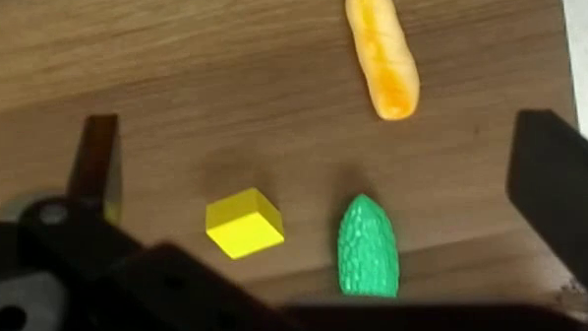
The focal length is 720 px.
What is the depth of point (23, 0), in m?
0.507
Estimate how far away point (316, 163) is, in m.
0.530
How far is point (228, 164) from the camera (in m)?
0.531
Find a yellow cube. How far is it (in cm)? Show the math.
Location: (244, 219)
Edges: (209, 236), (277, 211)
Span in pixels = √((277 - 209)² + (236 - 211)²) = 72 px
Real span ≈ 5.3 cm
Depth = focal length × real span / span in pixels = 720 × 5.3 / 72 = 53.0 cm
